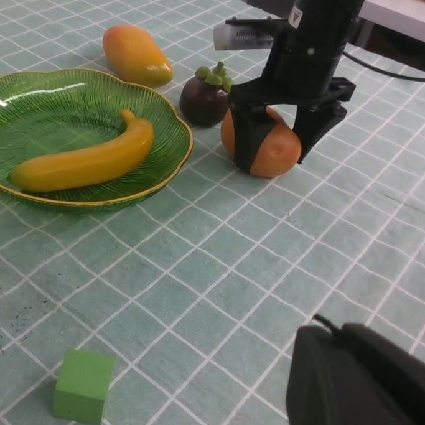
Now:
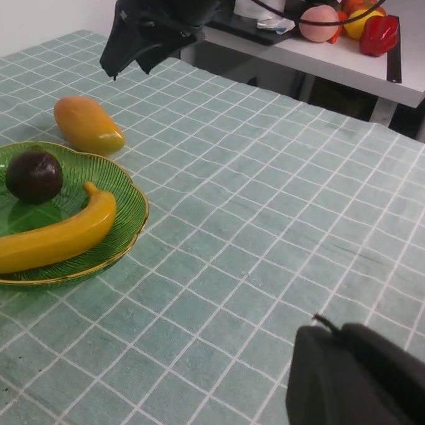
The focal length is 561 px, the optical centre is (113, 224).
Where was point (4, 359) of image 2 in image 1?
[44, 274]
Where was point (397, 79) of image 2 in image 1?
out of view
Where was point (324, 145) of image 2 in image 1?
[378, 92]
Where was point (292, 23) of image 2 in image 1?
out of view
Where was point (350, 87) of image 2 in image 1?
[411, 36]
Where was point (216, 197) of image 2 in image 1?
hidden
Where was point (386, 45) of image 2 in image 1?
out of view
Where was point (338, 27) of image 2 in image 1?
out of view
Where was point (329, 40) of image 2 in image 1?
out of view
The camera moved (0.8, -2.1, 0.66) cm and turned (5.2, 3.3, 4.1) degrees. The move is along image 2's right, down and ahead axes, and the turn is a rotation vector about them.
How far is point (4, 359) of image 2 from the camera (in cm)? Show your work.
Same point in image 1: (44, 274)
Lens distortion: small
With the camera's turn undone = (44, 274) rotated by (-5.2, -3.3, -4.1) degrees = (16, 333)
Shift in y = 333 - 359 = -26 px
Pixels from centre = 333 - 224 = 109 px
Depth = (focal length * move down - pixels from centre * move ahead) / shift = (561 * (-2.1) - 109 * 0.66) / (-26) = (-1178.1 - 71.94) / (-26) = -1250.04 / (-26) = 48.1 cm
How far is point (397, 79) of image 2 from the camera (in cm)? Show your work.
Same point in image 1: out of view, so can't triangulate
Depth: about 109.4 cm
